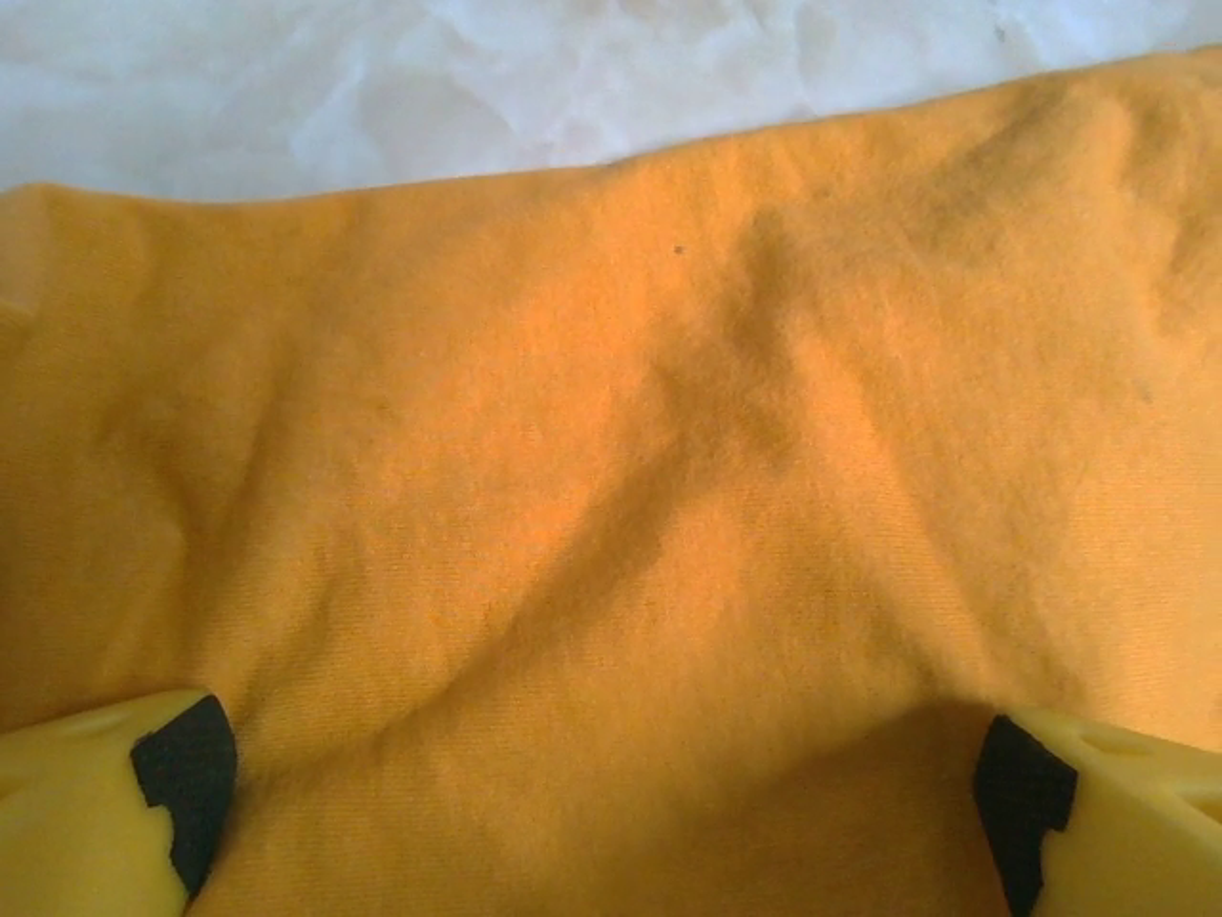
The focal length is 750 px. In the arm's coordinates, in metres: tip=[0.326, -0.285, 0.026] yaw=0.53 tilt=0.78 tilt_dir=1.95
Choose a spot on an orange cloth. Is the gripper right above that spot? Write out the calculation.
Orange cloth: at (608, 530)
Where the gripper would land: (604, 739)
Gap right in the picture ≈ 0.000 m
Gap up in the picture ≈ 0.027 m
Picture right, in the arm's axes = (cos(yaw), sin(yaw)) = (cos(0.53), sin(0.53)) = (0.863, 0.506)
Picture up, in the arm's axes = (-sin(yaw), cos(yaw)) = (-0.506, 0.863)
Move = gap right × picture right + gap up × picture up = 0.000 × (0.863, 0.506) + 0.027 × (-0.506, 0.863) = (-0.014, 0.023) m
New position = tip + move = (0.326, -0.285) + (-0.014, 0.023) = (0.312, -0.262) m
Length of the move = √((-0.014)² + 0.023²) = 0.027 m
Lined up (within 0.02 m)? 0.027 ≥ 0.02, so no
